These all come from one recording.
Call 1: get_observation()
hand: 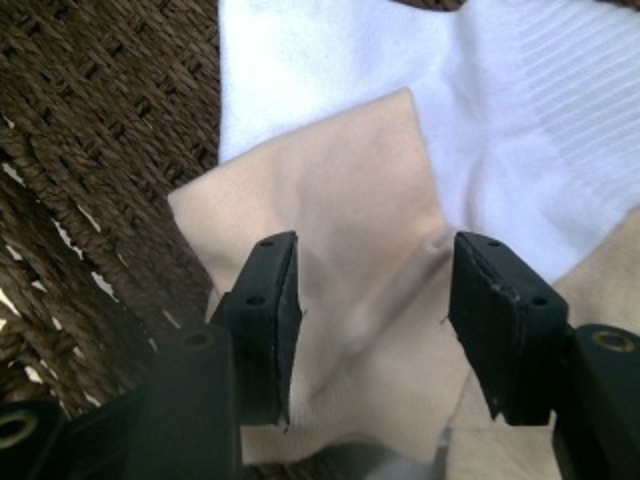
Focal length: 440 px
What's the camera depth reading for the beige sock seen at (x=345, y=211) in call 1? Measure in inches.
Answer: 4.5
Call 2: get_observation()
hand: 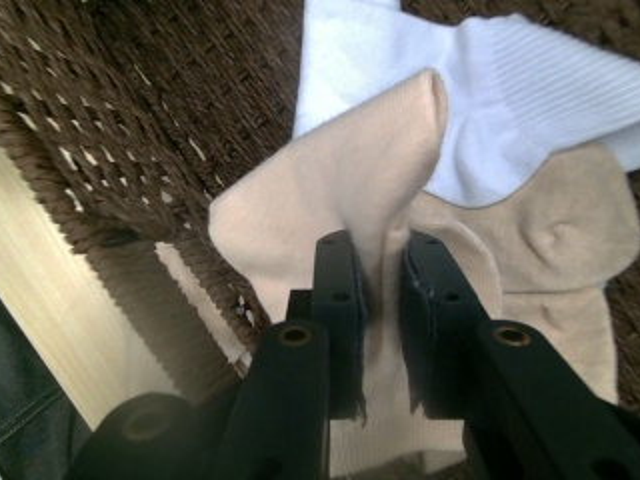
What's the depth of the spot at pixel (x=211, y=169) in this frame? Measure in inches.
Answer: 9.6
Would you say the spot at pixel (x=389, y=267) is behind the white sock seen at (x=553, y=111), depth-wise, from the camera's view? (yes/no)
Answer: No
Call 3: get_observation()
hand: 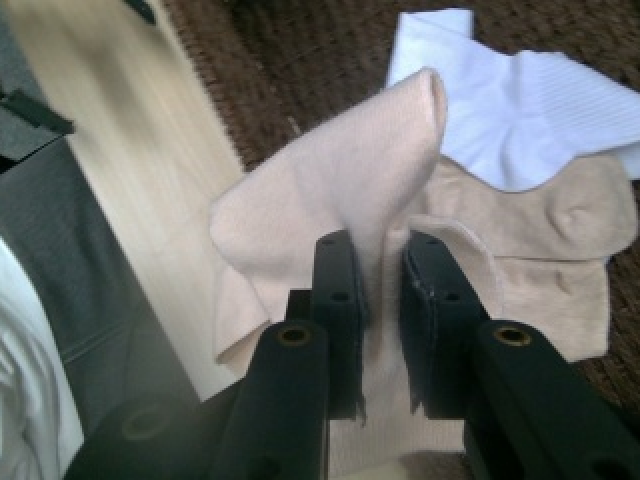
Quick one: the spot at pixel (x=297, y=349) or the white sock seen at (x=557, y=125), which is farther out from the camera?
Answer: white sock seen at (x=557, y=125)
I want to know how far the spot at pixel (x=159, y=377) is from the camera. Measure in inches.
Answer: 17.0
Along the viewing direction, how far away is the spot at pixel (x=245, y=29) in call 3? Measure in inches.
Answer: 12.3
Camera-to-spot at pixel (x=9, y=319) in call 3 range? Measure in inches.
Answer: 15.7
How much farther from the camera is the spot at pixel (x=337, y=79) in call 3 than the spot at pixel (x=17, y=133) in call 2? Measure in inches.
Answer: 6.3
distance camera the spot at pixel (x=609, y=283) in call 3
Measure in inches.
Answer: 10.6
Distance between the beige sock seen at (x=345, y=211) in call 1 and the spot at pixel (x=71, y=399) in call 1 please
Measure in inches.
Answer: 3.5
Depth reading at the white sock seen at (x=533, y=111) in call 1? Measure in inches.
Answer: 4.7
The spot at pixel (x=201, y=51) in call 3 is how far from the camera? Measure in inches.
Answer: 8.0
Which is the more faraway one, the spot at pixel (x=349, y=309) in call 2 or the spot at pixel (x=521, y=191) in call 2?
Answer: spot at pixel (x=521, y=191) in call 2
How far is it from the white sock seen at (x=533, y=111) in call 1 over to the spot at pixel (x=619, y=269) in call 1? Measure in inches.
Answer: 1.9
